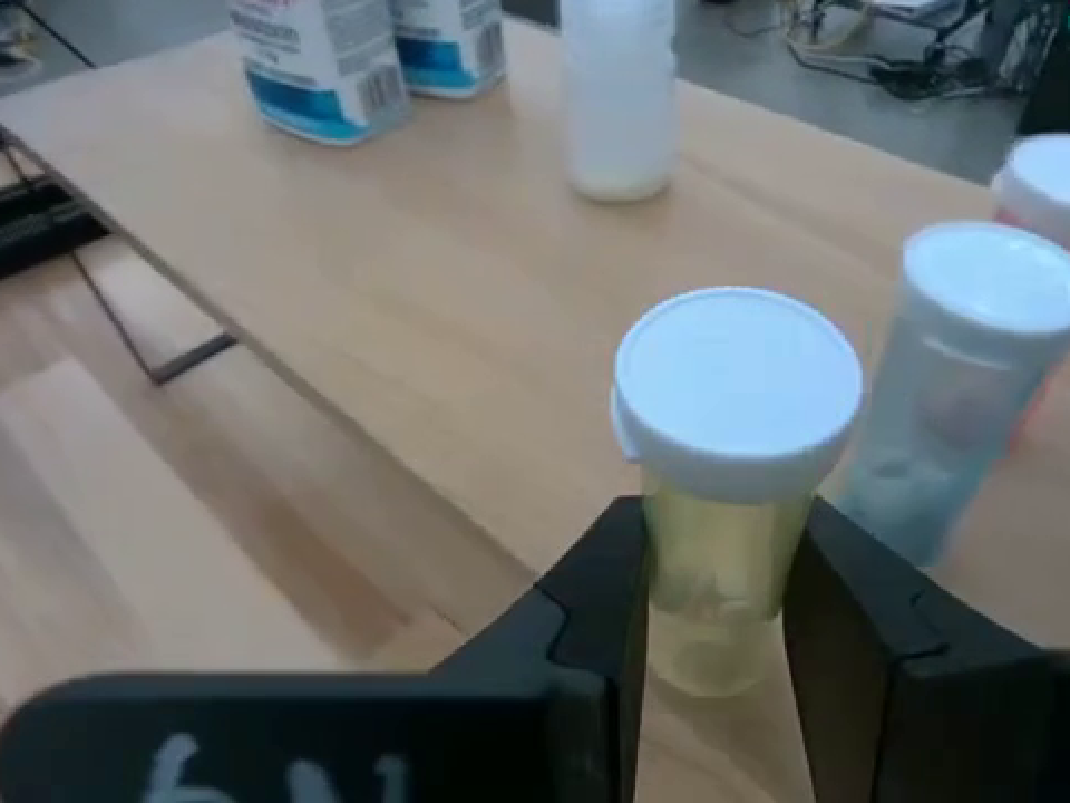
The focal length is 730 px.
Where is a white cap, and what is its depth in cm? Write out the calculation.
Pixel: (738, 389)
Endpoints: (615, 374), (857, 414)
Size in pixels = sqrt((857 - 615)**2 + (414 - 374)**2) = 245 px
Physical size ~ 2.5 cm
Distance = focal length * physical size / size in pixels = 730 * 2.5 / 245 = 7.4 cm
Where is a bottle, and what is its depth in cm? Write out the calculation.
Pixel: (322, 76)
Endpoints: (246, 72), (400, 72)
Size in pixels = 400 - 246 = 154 px
Physical size ~ 4.9 cm
Distance = focal length * physical size / size in pixels = 730 * 4.9 / 154 = 23.2 cm
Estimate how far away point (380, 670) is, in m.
0.273
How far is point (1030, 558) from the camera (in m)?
0.138
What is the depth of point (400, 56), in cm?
26.3
